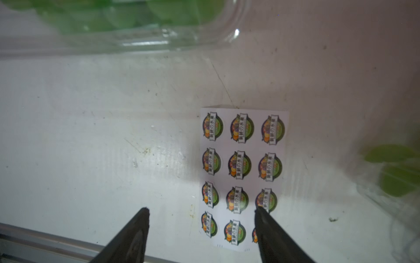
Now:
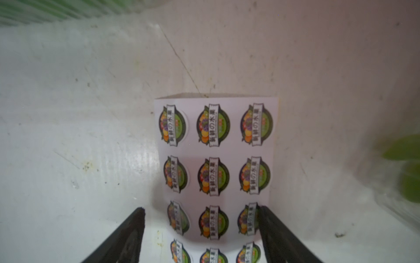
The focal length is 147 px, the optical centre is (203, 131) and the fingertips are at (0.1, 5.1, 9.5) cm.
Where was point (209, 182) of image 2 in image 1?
[236, 169]
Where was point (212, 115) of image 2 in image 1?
[242, 121]
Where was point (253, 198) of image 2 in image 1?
[268, 185]
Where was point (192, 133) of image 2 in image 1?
[227, 132]
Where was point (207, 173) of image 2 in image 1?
[235, 162]
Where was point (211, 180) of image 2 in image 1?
[237, 167]
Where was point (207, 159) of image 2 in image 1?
[236, 151]
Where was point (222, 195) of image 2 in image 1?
[245, 179]
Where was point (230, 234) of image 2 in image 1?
[249, 210]
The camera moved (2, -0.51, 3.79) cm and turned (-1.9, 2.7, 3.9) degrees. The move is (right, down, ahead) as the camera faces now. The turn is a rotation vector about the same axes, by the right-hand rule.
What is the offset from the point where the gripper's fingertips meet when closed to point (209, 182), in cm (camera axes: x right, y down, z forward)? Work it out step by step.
In image 1: (236, 169)
Lens distortion: small
With the camera's turn undone = (236, 169) rotated by (1.9, -2.7, -3.9) degrees = (231, 161)
Disparity in x = 231 - 209 = 22 px
Pixels from centre = 231 - 203 = 28 px
Depth = (focal length × move right - pixels from centre × move ahead) / disparity = (147 × 2 - 28 × 3.79) / 22 = (294 - 106.12) / 22 = 187.88 / 22 = 8.5 cm
Right of the camera ≈ 0.4 cm
Down from the camera ≈ 2.8 cm
From the fingertips = (right, down, depth) - fingertips = (0.4, 2.8, 8.5) - (0.1, 5.1, 9.5) = (0.3, -2.3, -1.0) cm
Between the fingers? no
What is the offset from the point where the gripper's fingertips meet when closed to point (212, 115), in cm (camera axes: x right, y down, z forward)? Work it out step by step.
In image 1: (242, 121)
Lens distortion: small
With the camera's turn undone = (242, 121) rotated by (1.9, -2.7, -3.9) degrees = (234, 114)
Disparity in x = 234 - 212 = 22 px
Pixels from centre = 234 - 203 = 31 px
Depth = (focal length × move right - pixels from centre × move ahead) / disparity = (147 × 2 - 31 × 3.79) / 22 = (294 - 117.49) / 22 = 176.51 / 22 = 8.0 cm
Right of the camera = (x - centre x) × depth / focal length = (212 - 203) × 8.0 / 147 = 0.5 cm
Down from the camera = (y - centre y) × depth / focal length = (115 - 131) × 8.0 / 147 = -0.9 cm
From the fingertips = (right, down, depth) - fingertips = (0.5, -0.9, 8.0) - (0.1, 5.1, 9.5) = (0.4, -6.0, -1.5) cm
Between the fingers? no
